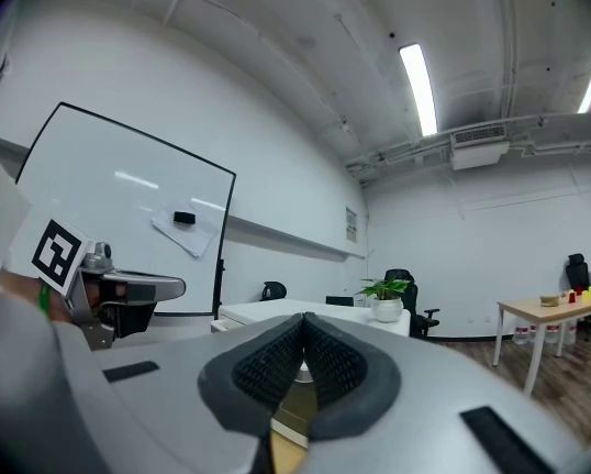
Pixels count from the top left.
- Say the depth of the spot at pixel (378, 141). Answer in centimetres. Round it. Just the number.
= 226
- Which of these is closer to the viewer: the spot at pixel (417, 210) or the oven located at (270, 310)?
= oven located at (270, 310)
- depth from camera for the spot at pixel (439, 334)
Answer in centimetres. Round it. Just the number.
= 183
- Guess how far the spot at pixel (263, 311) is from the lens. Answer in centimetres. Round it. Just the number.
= 39
